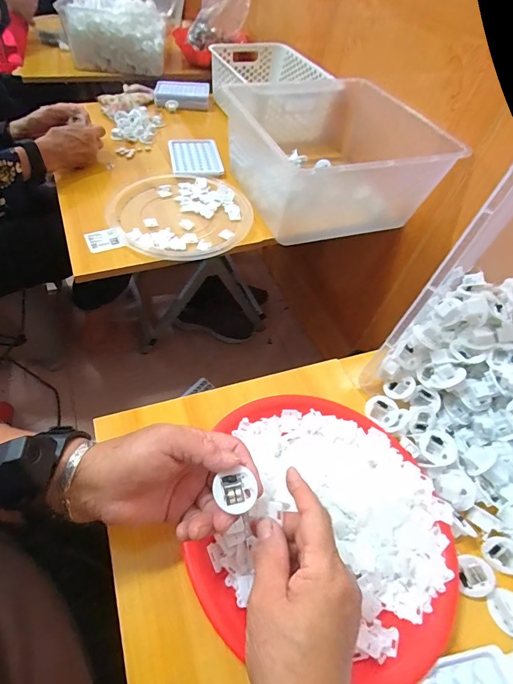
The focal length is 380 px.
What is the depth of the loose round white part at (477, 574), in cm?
31.6
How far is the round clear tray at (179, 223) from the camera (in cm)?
62.1
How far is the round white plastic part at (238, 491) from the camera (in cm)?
28.4
